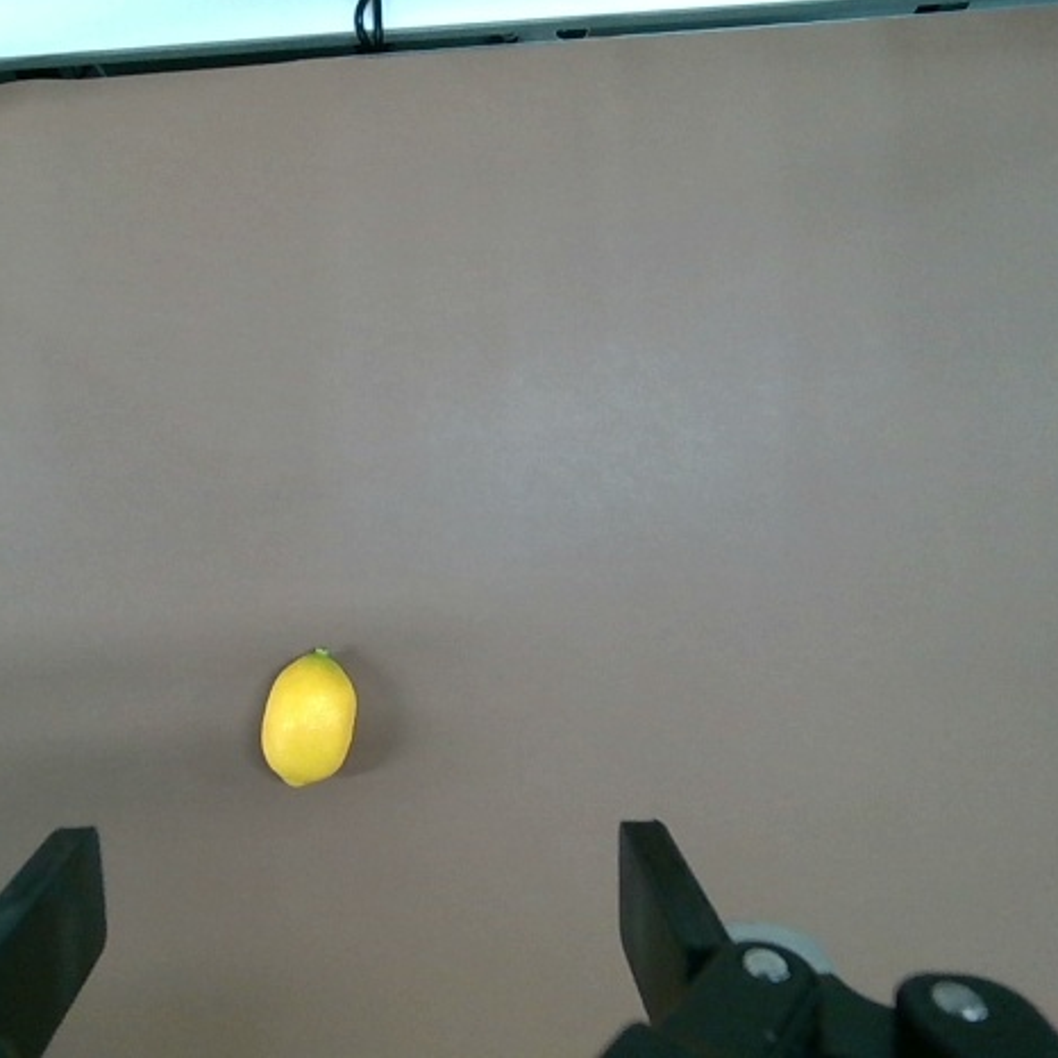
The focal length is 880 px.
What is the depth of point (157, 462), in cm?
63.6
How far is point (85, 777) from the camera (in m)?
0.638
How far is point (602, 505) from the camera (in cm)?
62.4
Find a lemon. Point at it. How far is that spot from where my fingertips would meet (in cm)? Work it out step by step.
Where the fingertips would meet: at (363, 836), depth ≈ 16.4 cm
Lemon: at (307, 734), depth ≈ 57.1 cm
Forward = object depth − fingertip depth = 57.1 − 16.4 = 40.7 cm
Right of the fingertips ≈ -6.3 cm
Down from the fingertips ≈ 8.2 cm
Straight-line distance = √(forward² + right² + down²) = √(40.7² + (-6.3)² + 8.2²) = 42.0 cm
